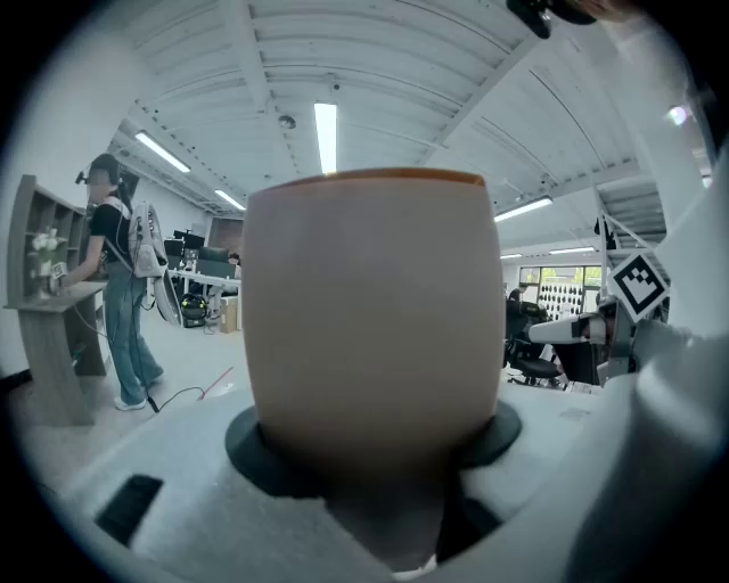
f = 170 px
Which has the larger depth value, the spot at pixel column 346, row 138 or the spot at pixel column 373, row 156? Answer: spot at pixel column 373, row 156
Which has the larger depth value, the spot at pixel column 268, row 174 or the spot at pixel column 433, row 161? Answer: spot at pixel column 268, row 174
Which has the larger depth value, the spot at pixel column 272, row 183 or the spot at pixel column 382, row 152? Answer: spot at pixel column 272, row 183
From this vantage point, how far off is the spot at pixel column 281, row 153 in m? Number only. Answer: 2.00
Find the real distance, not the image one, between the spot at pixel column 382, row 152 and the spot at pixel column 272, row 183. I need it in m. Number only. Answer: 2.60
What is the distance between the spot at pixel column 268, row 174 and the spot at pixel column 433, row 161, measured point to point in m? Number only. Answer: 3.08
